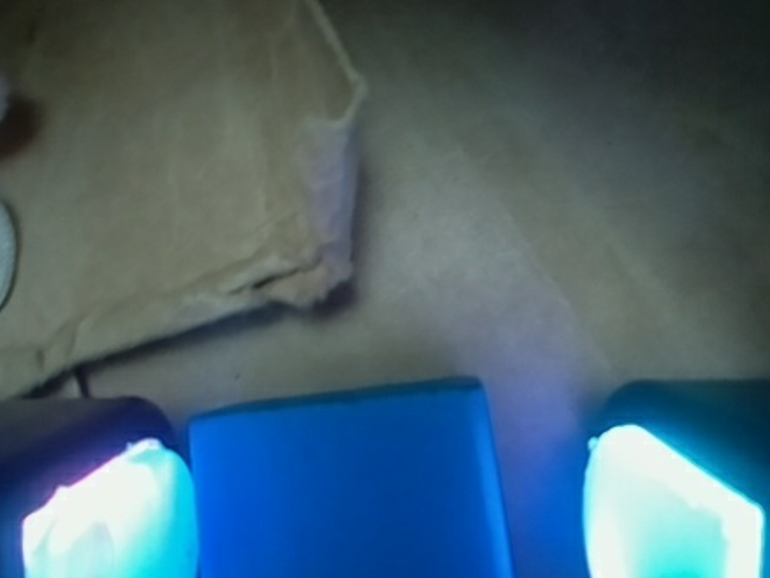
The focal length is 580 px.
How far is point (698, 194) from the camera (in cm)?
6.6
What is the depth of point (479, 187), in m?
0.074
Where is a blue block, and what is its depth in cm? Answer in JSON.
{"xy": [354, 519], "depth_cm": 5.6}
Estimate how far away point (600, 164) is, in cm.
7.0
